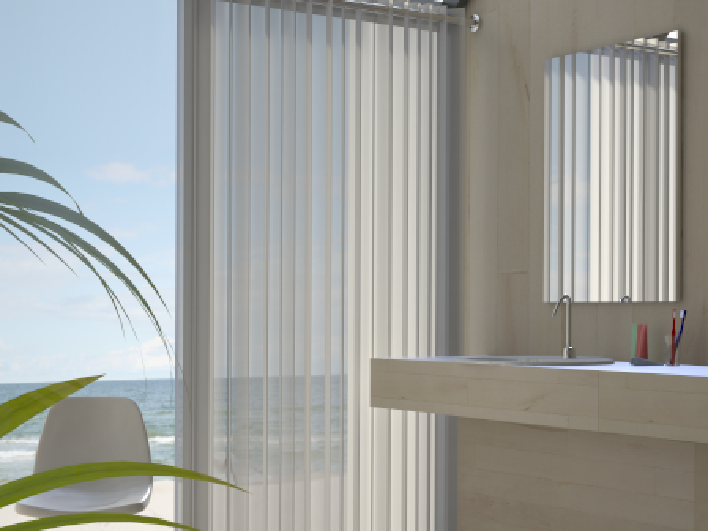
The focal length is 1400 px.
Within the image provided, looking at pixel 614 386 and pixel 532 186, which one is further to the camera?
pixel 532 186

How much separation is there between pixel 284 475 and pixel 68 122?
34.5ft

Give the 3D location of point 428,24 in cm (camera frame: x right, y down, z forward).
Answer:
(28, -91, 528)

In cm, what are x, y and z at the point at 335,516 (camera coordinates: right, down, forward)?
(-7, 91, 501)

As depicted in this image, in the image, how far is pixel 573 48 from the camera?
4932mm

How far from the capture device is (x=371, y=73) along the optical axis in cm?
514

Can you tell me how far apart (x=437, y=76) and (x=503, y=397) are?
4.89ft

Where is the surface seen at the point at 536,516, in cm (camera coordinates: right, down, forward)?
(64, 87, 483)

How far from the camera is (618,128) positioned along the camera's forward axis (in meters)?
4.69

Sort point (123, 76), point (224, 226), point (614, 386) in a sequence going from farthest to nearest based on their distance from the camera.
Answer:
point (123, 76), point (224, 226), point (614, 386)

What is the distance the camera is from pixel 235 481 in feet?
15.9

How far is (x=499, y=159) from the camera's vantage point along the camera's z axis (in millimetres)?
5269

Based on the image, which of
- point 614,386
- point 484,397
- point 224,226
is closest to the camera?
point 614,386

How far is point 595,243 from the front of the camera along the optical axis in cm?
478

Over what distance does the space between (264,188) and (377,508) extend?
127 cm

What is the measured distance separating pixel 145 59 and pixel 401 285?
34.3ft

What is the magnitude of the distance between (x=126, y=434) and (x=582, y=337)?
161 centimetres

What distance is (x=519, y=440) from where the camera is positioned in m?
4.92

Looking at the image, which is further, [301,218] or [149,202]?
[149,202]

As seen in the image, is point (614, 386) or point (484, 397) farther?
point (484, 397)

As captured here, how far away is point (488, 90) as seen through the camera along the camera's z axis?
5.34 metres

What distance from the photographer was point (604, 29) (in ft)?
15.7

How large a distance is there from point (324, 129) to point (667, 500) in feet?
5.85
